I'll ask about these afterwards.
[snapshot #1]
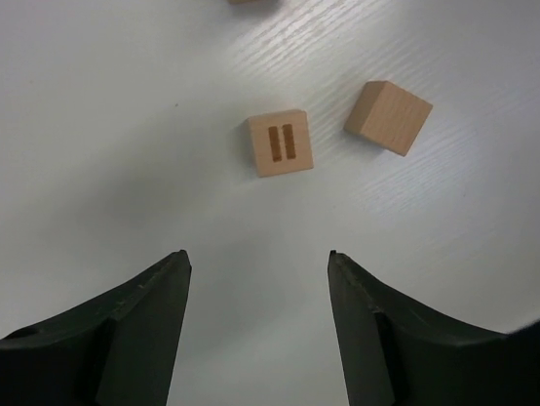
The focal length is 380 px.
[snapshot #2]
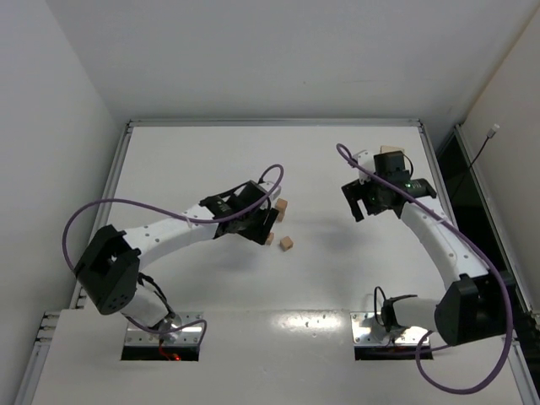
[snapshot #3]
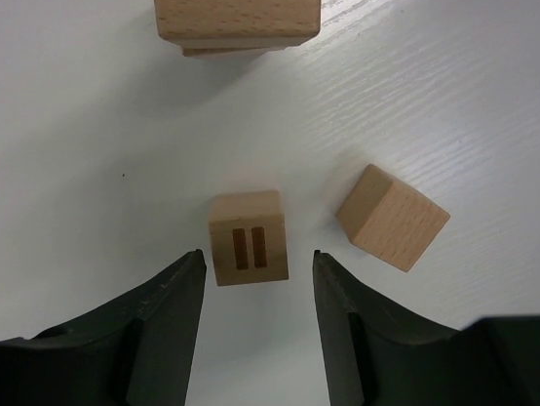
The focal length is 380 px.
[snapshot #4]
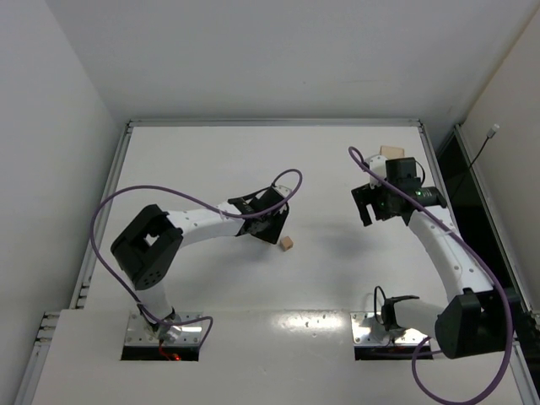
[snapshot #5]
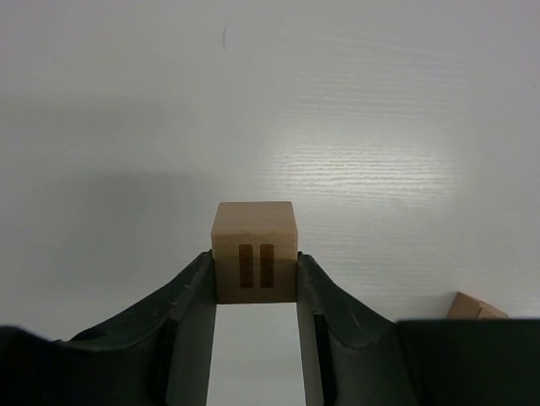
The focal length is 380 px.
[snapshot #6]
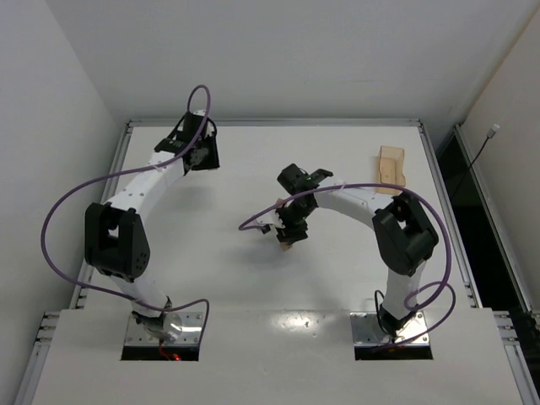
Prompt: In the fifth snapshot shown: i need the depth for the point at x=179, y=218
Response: The depth of the point at x=179, y=218 is 11.8 in.

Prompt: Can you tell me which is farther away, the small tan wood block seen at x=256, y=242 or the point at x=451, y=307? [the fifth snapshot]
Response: Of the small tan wood block seen at x=256, y=242 and the point at x=451, y=307, the more remote from the camera is the point at x=451, y=307.

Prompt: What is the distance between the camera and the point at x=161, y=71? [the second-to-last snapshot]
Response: The point at x=161, y=71 appears at a camera distance of 11.2 in.

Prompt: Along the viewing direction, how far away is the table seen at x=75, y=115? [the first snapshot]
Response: The table seen at x=75, y=115 has a depth from the camera of 8.4 in.

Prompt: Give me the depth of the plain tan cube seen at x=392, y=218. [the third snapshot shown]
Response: From where the picture was taken, the plain tan cube seen at x=392, y=218 is about 5.9 in away.

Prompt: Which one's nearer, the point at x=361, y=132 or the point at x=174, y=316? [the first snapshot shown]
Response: Of the point at x=361, y=132 and the point at x=174, y=316, nearest the camera position is the point at x=174, y=316.

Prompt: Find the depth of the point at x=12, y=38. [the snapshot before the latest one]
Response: The range from the camera to the point at x=12, y=38 is 10.7 in.

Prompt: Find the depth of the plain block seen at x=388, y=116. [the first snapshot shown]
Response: From where the picture was taken, the plain block seen at x=388, y=116 is about 7.7 in away.

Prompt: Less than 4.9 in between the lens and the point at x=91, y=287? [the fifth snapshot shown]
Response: no

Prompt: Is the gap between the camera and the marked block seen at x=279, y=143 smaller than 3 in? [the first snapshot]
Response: no

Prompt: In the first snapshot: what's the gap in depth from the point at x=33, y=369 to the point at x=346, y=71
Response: From the camera, the point at x=346, y=71 is more distant than the point at x=33, y=369 by 6.4 in.

